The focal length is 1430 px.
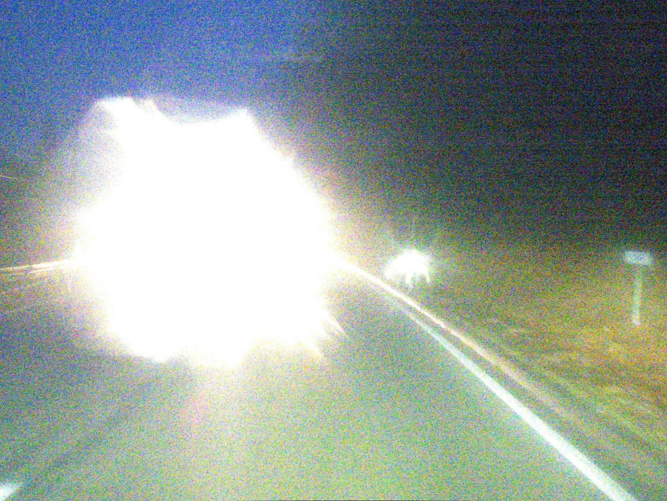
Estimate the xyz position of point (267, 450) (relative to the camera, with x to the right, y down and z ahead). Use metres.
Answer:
(-0.45, 1.33, 9.59)

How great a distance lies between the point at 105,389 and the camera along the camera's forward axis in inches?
524

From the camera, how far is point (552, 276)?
26956 mm

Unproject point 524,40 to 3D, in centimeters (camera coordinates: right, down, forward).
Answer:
(556, -607, 4148)

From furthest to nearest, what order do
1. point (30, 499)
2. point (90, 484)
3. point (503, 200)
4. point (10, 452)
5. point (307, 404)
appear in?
point (503, 200) → point (307, 404) → point (10, 452) → point (90, 484) → point (30, 499)

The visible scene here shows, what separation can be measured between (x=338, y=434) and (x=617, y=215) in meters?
20.7

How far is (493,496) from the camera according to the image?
809cm

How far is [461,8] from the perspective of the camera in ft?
134

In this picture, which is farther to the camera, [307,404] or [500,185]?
[500,185]

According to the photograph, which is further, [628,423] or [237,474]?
[628,423]

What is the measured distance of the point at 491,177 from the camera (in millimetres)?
56003

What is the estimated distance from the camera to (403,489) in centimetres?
839

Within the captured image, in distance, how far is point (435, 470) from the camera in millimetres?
8886

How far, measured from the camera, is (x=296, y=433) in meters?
10.5

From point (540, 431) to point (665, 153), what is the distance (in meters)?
21.1

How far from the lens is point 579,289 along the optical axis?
71.8ft

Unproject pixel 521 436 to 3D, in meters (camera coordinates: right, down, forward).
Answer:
(1.37, 1.35, 10.40)

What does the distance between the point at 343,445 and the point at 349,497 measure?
6.39ft

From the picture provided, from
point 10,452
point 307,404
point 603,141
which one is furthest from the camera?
point 603,141

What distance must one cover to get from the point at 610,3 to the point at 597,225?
4973 mm

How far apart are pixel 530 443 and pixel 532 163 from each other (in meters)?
36.1

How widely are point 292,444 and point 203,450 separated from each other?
761mm

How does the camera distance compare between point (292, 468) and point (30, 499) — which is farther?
point (292, 468)
